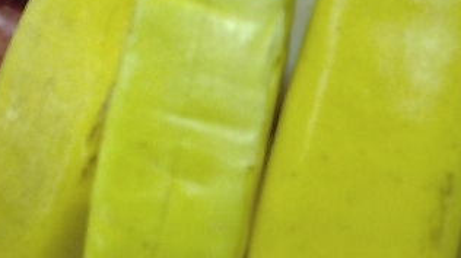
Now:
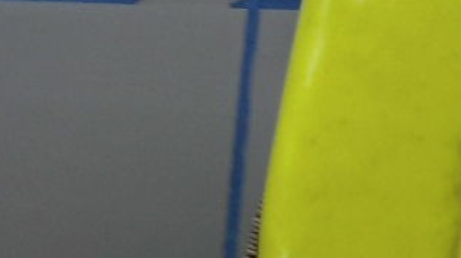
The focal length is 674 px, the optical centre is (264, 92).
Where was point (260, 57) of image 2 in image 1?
out of view
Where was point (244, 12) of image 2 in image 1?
out of view
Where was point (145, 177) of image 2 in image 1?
out of view
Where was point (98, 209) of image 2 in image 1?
out of view
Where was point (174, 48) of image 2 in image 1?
out of view
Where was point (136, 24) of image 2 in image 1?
out of view
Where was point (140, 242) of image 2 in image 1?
out of view
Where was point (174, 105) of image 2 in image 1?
out of view
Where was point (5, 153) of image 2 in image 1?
out of view
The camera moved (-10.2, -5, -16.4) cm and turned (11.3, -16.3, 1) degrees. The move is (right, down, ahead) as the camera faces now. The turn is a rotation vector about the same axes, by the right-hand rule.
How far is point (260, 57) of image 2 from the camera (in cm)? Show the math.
Same point in image 1: out of view, so can't triangulate
Estimated depth ≈ 46.4 cm
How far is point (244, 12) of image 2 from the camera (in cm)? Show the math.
Same point in image 1: out of view, so can't triangulate
Estimated depth ≈ 47.0 cm
